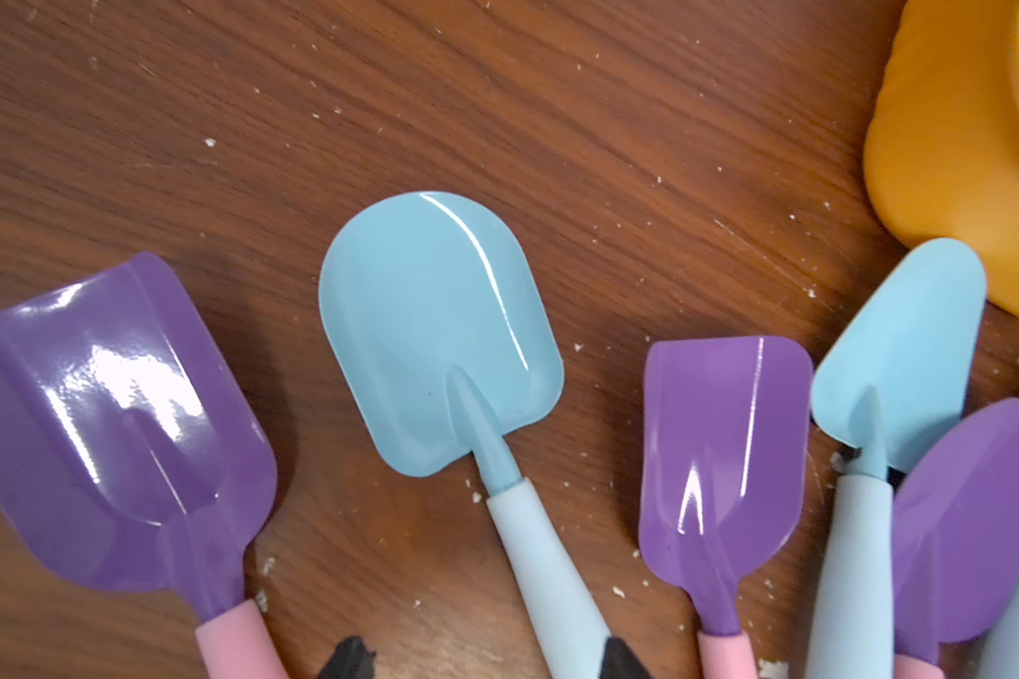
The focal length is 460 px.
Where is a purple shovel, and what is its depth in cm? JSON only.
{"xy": [97, 421], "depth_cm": 13.5}
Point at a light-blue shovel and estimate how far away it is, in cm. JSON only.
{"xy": [440, 337], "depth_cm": 16.2}
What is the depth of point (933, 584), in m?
0.198
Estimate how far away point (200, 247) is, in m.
0.156
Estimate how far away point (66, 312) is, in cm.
13.1
